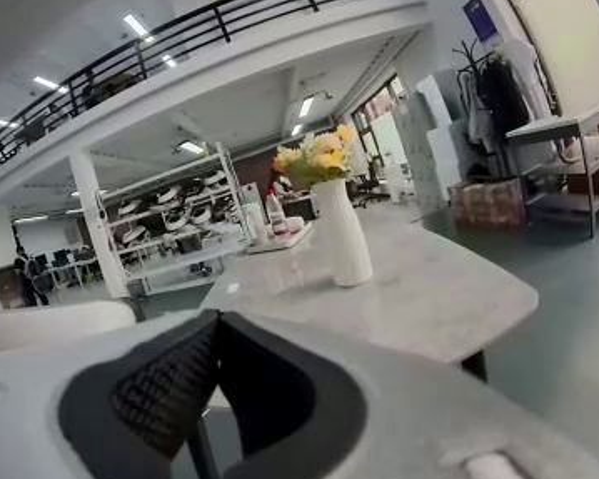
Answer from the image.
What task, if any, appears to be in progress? No clear task; nothing is being grasped
Is the spot at pixel (246,156) nearer to the camera than the spot at pixel (222,22), or the other way round? The spot at pixel (222,22)
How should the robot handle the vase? It should grip the vase gently around its body and keep it upright so that the flowers do not fall out.
What is the depth value of the vase seen at (347,236)? 1.9 feet
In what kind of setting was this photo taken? It was taken in a large indoor workspace with a railed upper level.
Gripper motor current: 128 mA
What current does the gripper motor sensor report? The gripper motor current is reported as 128 mA.
